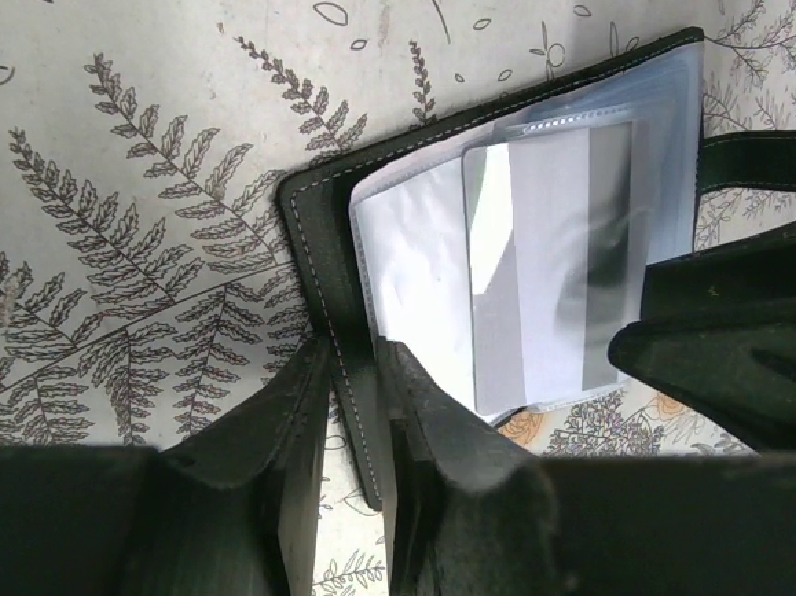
[request] How much farther forward along the tool axis is the card holder near (751, 159) than the fingertips?
(A) 39 mm (B) 79 mm
[reply] B
[request] Give the lateral move that would center the gripper on the card holder near (751, 159).
(A) right by 135 mm (B) left by 135 mm
[reply] A
